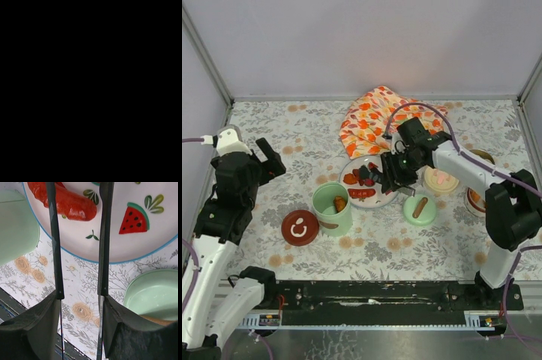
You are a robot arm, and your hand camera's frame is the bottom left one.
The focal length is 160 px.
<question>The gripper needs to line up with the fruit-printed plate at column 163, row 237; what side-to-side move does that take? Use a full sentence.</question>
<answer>With respect to the gripper tips, the lateral displacement of the fruit-printed plate at column 163, row 237 is 8.6 cm right.</answer>
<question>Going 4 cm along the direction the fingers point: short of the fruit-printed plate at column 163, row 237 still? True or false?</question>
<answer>true</answer>
